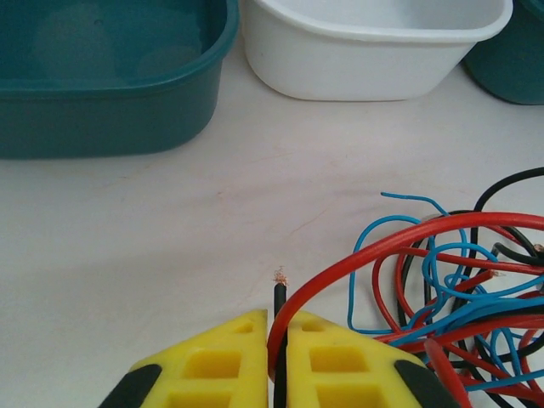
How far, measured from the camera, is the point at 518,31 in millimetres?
209

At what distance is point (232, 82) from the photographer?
21.9cm

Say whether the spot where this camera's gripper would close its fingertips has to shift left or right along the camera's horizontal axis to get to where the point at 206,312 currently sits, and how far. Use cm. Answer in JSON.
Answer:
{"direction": "left", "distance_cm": 3.2}

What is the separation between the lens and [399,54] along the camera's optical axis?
7.09 inches

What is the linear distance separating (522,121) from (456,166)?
8.0cm

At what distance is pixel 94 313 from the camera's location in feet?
0.48

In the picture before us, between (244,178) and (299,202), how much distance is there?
1.32 inches

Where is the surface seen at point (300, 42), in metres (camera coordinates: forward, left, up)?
(0.171, -0.014, 0.083)

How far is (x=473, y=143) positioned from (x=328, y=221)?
127mm

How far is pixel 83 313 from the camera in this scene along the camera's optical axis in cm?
14.6

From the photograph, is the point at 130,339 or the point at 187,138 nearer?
the point at 130,339

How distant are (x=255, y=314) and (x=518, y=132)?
0.821 ft

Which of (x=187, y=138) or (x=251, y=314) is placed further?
(x=187, y=138)

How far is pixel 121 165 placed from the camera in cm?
18.0

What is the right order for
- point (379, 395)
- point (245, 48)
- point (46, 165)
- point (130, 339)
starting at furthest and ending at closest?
1. point (245, 48)
2. point (46, 165)
3. point (130, 339)
4. point (379, 395)

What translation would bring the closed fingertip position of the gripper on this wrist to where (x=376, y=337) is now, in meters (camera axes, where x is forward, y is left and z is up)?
(0.056, -0.045, -0.025)

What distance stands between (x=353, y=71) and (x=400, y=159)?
0.06 m

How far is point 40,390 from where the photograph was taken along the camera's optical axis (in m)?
0.13

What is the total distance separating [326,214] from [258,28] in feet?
0.35

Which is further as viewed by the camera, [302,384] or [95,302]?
[95,302]

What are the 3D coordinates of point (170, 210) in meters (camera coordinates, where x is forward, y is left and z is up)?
(0.173, 0.053, -0.004)

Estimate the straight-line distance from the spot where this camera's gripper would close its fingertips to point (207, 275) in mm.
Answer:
75

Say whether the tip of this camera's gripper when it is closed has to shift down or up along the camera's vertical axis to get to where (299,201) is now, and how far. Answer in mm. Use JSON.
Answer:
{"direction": "up", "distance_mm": 36}

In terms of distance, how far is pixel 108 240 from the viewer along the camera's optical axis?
6.36 inches

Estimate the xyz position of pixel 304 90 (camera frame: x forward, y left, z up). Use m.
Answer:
(0.207, -0.020, 0.070)

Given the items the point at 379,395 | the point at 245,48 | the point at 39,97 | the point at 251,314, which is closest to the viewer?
the point at 379,395

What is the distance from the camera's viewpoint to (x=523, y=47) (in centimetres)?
21.2
